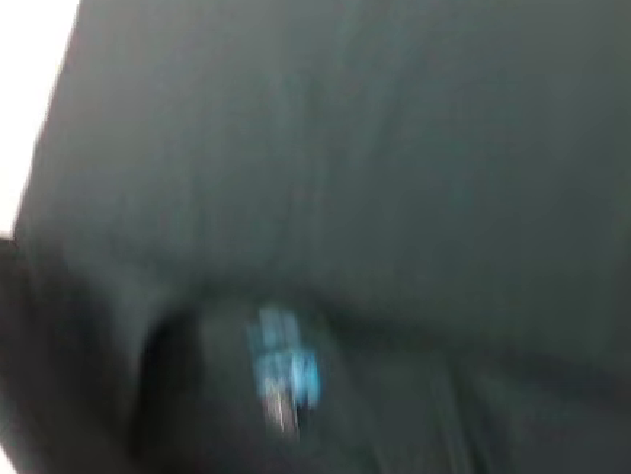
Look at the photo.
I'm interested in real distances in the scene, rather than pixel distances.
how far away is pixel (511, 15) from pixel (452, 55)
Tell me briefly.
Just about 26 mm.
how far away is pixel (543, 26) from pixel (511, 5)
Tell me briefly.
Just about 19 mm.
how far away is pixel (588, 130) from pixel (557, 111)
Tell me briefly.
Just about 15 mm.
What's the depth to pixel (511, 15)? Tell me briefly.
Maybe 323 mm.
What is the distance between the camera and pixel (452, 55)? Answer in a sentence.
It's about 337 mm away.
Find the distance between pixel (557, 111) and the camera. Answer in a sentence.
The camera is 298 mm from pixel (557, 111).
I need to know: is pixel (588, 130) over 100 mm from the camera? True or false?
True.
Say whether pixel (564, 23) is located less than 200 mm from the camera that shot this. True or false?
False.
